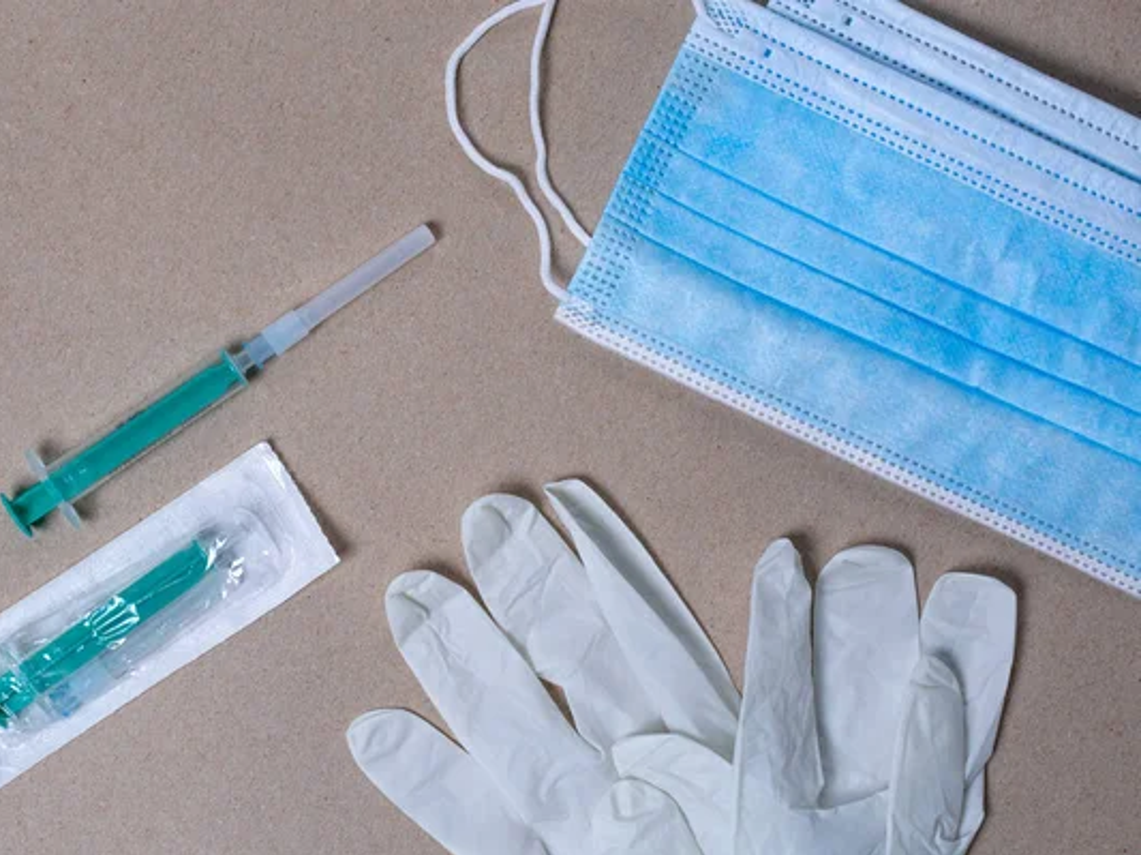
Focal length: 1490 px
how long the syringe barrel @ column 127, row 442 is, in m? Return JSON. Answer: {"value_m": 0.073}
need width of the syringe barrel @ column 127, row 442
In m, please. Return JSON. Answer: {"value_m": 0.010}
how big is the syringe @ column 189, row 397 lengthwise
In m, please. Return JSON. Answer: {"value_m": 0.135}
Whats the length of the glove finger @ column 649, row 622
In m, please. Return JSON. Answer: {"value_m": 0.086}
